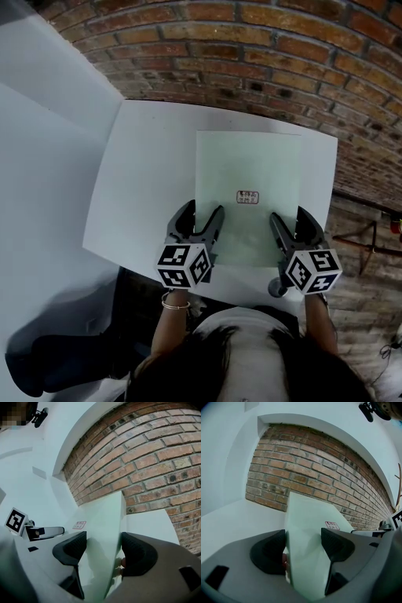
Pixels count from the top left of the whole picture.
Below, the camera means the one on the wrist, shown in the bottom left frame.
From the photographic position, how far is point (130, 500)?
32.2cm

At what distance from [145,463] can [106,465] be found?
222mm

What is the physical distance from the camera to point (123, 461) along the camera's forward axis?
0.875 feet

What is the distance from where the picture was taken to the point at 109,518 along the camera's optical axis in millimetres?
108

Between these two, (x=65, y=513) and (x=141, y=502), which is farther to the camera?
(x=65, y=513)

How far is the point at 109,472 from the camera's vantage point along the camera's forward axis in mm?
338

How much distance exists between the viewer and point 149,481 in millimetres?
229

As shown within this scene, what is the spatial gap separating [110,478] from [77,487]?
0.387 metres

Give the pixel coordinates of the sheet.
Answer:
(101, 516)

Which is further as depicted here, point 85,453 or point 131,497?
point 85,453

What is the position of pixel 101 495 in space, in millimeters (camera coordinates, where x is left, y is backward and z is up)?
(-7, -439, 51)

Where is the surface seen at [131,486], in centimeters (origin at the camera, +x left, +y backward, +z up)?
(-17.0, -29.2, 8.5)

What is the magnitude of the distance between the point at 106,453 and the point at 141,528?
455 mm

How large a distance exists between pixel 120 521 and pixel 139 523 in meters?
0.241

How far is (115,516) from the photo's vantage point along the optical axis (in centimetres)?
10.6

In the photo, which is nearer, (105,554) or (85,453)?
(105,554)

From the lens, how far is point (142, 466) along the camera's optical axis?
0.222 metres

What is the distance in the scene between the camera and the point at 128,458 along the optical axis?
0.797ft
